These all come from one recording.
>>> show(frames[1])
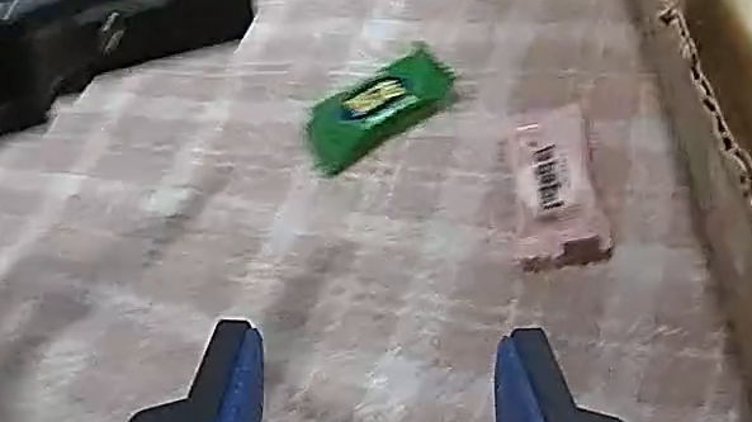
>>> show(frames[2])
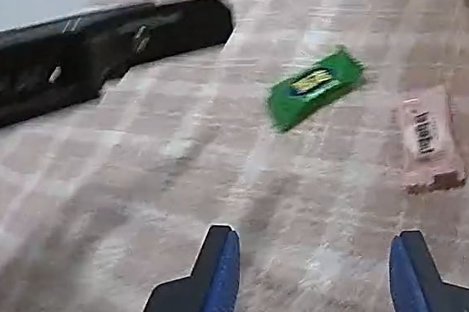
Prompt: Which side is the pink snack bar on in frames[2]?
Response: Right

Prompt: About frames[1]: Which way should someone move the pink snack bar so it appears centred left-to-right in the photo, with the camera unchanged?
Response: Left

